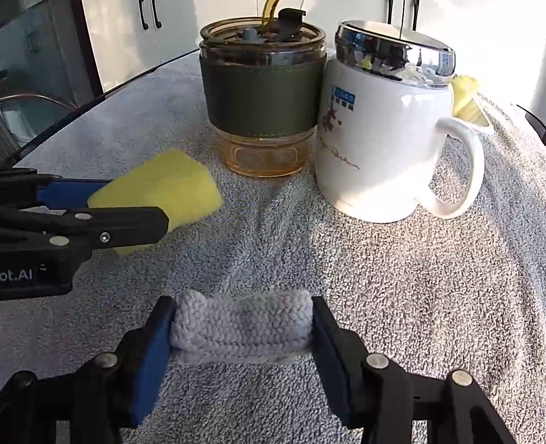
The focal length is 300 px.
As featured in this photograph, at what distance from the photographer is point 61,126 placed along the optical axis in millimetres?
332

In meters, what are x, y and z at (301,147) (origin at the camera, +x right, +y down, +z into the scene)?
(0.021, -0.054, 0.215)

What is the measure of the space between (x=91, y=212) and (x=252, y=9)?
812 mm

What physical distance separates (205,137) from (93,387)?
0.25m

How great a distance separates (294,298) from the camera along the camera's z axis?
0.11 meters

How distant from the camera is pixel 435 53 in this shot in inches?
4.88

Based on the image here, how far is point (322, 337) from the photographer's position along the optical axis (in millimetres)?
97

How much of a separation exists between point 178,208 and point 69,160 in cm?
20.3

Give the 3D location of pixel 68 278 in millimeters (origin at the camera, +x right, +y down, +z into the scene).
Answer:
(-67, 19, 81)

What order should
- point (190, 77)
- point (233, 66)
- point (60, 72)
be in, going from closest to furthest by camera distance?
1. point (233, 66)
2. point (190, 77)
3. point (60, 72)

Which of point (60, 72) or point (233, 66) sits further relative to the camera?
point (60, 72)

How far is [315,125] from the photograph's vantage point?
0.21 meters

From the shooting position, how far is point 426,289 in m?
0.16

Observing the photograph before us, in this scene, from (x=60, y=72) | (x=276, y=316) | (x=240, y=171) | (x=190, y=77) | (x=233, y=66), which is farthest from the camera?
(x=60, y=72)

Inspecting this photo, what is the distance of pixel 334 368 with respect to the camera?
82 millimetres

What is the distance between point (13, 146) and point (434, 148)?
1131mm

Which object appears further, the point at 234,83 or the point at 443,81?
the point at 234,83

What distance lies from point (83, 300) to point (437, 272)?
8.65 inches

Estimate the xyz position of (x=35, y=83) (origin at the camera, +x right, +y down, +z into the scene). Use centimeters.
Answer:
(-127.8, -78.3, 114.0)

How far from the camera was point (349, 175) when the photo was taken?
0.599 feet

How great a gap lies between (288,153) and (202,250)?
93 mm

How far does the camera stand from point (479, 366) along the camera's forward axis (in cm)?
12.5

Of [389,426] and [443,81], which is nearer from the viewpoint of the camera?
[389,426]
